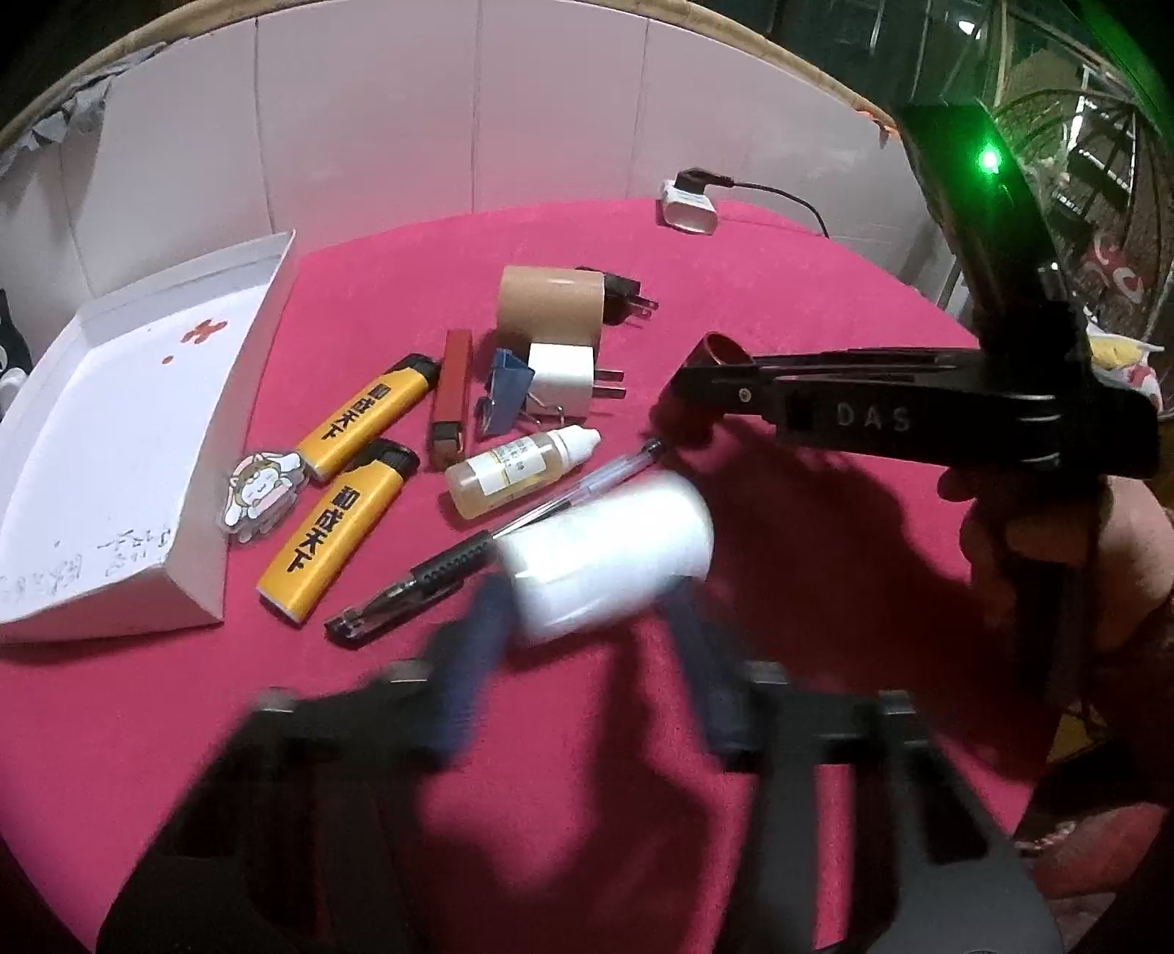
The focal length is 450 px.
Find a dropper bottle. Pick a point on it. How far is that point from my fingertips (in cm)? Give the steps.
Where the fingertips would meet: at (580, 599), depth ≈ 13.1 cm
Dropper bottle: at (514, 470), depth ≈ 15.7 cm
Forward = object depth - fingertip depth = 15.7 - 13.1 = 2.6 cm
Right of the fingertips ≈ -2.3 cm
Down from the fingertips ≈ -3.9 cm
Distance = sqrt(forward^2 + right^2 + down^2) = sqrt(2.6^2 + (-2.3)^2 + (-3.9)^2) = 5.2 cm
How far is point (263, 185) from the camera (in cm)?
24.7
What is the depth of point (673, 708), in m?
0.125
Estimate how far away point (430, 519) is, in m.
0.161
